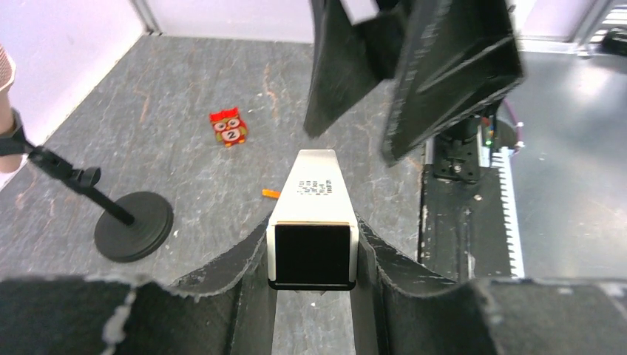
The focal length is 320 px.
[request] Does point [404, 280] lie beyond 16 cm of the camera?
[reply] No.
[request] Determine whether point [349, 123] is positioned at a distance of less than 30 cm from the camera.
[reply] No.
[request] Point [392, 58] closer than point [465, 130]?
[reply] Yes.
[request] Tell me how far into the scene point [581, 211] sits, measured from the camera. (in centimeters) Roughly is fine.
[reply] Maybe 45 cm.
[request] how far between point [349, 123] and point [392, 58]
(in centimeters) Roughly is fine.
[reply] 35 cm or so.
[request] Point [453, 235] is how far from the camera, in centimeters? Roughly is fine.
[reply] Point [453, 235] sits about 44 cm away.
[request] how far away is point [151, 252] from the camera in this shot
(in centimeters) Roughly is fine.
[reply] Its depth is about 46 cm.
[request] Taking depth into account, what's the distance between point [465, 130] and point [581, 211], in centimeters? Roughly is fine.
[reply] They're about 19 cm apart.
